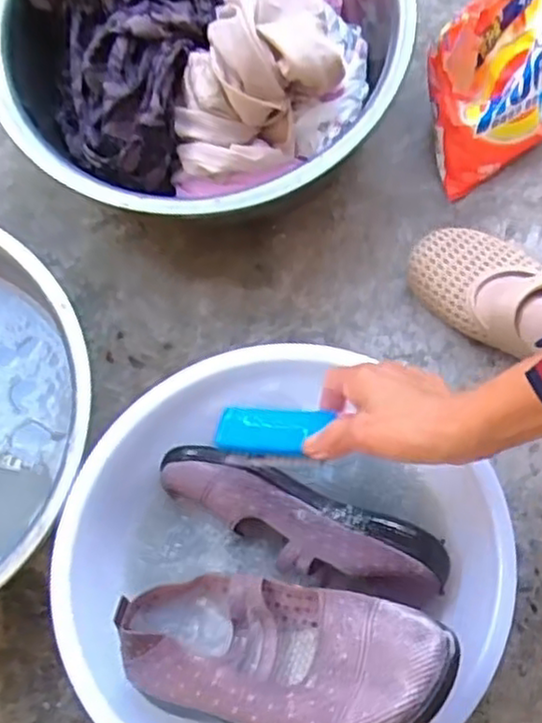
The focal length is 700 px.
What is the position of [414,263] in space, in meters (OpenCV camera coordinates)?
(0.140, -0.090, 0.676)

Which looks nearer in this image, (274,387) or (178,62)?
(274,387)

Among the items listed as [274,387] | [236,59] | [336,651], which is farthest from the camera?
[236,59]

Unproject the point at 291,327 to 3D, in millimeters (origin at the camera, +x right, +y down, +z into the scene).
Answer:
(23, -29, 712)

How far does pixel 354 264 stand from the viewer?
0.728m

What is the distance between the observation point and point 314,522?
1.760 feet

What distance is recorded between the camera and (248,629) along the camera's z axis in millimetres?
452

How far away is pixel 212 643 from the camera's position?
1.576 feet

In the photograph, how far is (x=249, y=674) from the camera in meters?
0.421

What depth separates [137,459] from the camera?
0.594 m

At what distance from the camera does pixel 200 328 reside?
732 mm

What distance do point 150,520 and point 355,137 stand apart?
0.378 metres

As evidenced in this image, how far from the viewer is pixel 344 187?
756mm

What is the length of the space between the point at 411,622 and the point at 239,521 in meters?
0.207

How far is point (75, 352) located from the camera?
2.012 feet

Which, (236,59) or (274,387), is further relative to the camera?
(236,59)

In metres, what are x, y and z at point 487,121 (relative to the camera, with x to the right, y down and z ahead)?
(0.215, -0.230, 0.702)

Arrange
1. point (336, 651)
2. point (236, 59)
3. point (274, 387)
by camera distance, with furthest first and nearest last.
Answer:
point (236, 59), point (274, 387), point (336, 651)

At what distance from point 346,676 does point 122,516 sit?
0.276 m

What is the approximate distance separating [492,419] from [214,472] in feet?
0.829

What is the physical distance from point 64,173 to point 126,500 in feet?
0.951

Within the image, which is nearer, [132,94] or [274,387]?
[274,387]

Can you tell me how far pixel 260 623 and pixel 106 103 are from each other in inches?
18.47
